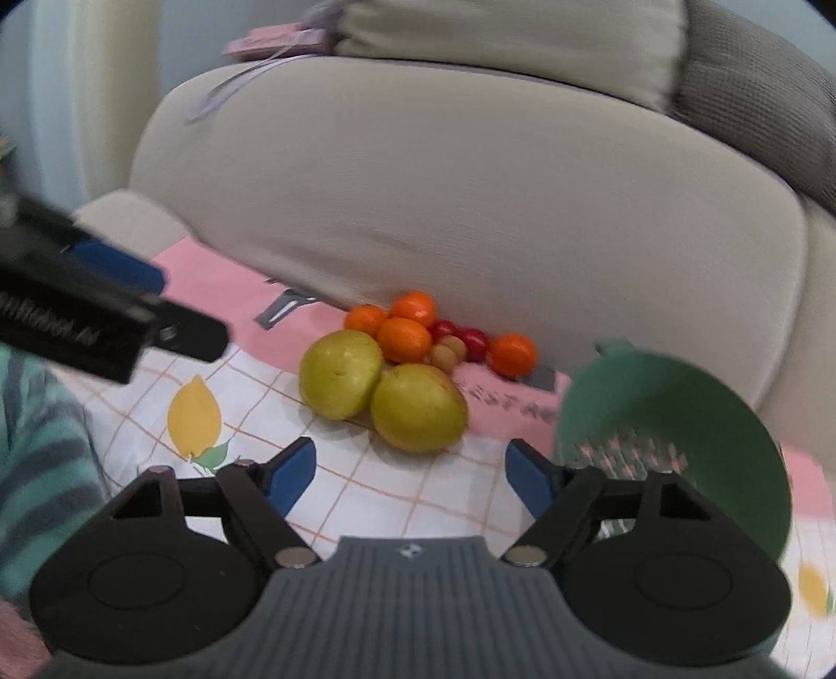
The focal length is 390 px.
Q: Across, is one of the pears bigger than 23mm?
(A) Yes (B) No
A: (A)
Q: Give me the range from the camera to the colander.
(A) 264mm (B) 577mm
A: (A)
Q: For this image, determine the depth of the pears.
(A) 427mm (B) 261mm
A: (B)
